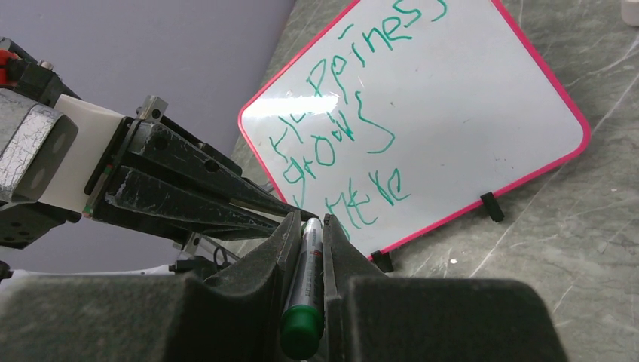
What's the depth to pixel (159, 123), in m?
Looks like 0.186 m.

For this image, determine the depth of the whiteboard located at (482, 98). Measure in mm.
The camera is 345 mm from the whiteboard located at (482, 98).

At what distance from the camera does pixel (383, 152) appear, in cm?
About 40.0 cm.

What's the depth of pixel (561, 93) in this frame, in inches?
It's roughly 12.4 in from the lens.

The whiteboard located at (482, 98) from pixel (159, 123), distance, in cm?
It comes to 31.1 cm.

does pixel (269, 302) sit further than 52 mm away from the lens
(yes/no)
yes

